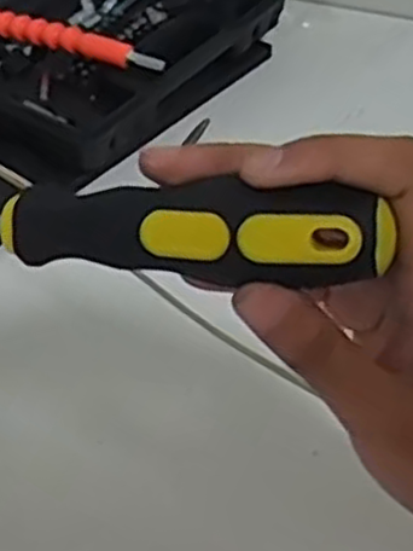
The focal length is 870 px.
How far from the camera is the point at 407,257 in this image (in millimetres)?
232

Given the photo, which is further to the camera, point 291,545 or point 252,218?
point 291,545

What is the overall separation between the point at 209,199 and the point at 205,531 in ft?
0.529

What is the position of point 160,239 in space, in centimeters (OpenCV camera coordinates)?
(-1.2, -1.0, 23.1)

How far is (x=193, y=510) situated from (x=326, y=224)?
16.6 cm

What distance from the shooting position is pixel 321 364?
0.236 meters

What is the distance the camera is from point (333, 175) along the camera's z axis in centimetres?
22.1

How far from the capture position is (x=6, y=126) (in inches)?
19.29

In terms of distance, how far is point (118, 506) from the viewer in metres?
0.349

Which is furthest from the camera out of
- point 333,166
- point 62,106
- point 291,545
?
point 62,106

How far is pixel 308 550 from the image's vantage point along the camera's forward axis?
33.7cm

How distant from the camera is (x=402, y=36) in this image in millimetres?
607

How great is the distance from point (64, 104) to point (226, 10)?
14.9cm

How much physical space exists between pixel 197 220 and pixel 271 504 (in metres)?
0.159

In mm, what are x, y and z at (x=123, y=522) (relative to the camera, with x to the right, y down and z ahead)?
(-32, 93, 344)

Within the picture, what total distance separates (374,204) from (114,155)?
0.922 feet

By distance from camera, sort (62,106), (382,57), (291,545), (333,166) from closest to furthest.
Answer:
(333,166)
(291,545)
(62,106)
(382,57)

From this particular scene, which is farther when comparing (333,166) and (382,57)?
(382,57)

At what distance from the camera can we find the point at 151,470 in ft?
1.184

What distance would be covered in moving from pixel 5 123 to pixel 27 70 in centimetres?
5.4

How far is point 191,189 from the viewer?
237 mm

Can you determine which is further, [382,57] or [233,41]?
[382,57]

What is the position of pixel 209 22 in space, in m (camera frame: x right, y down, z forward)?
(0.003, -0.163, 0.548)
